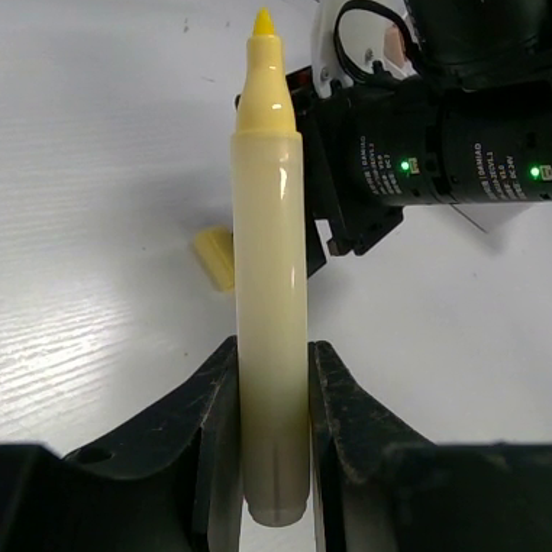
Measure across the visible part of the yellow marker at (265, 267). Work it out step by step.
Physical size ≈ 1.4 cm
Edges: (235, 269), (306, 266)
Size in the image = √((306 - 235)² + (269 - 266)²) = 71 px
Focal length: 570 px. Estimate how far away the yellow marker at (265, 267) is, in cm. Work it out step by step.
Depth = focal length × physical size / size in the image = 570 × 1.4 / 71 = 11.2 cm
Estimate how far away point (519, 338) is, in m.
0.478
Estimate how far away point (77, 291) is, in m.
0.295
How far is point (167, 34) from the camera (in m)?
0.424
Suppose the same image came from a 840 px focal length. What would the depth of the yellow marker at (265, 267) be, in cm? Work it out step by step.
Depth = focal length × physical size / size in the image = 840 × 1.4 / 71 = 16.6 cm
